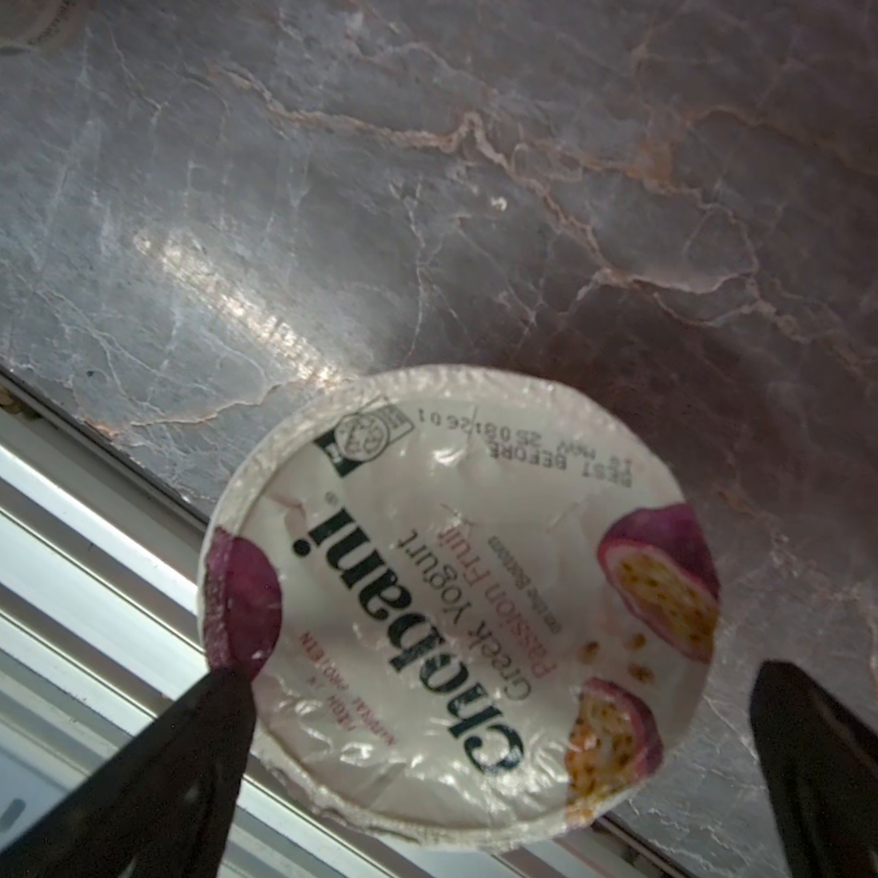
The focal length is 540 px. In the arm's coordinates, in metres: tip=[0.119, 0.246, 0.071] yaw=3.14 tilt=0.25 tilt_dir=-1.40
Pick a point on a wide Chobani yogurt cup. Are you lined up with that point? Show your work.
Wide Chobani yogurt cup: at (458, 576)
Going straight down, the gripper lands at: (498, 664)
Gap right in the picture ~ -0.007 m
Gap up in the picture ~ 0.017 m
Picture right, in the arm's axes = (cos(yaw), sin(yaw)) = (cos(3.14), sin(3.14)) = (-1.000, 0.002)
Picture up, in the arm's axes = (-sin(yaw), cos(yaw)) = (-0.002, -1.000)
Move = gap right * picture right + gap up * picture up = -0.007 * (-1.000, 0.002) + 0.017 * (-0.002, -1.000) = (0.007, -0.017) m
New position = tip + move = (0.119, 0.246) + (0.007, -0.017) = (0.126, 0.229) m
Length of the move = sqrt(0.007**2 + (-0.017)**2) = 0.018 m
Lined up (within 0.02 m)? 0.018 < 0.02, so yes
